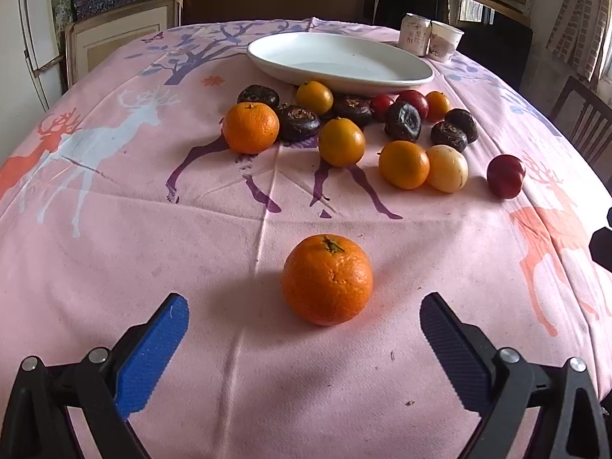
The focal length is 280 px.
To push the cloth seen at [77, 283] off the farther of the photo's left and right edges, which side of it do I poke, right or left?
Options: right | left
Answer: left
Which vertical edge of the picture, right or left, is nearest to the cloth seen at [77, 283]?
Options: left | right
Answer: left
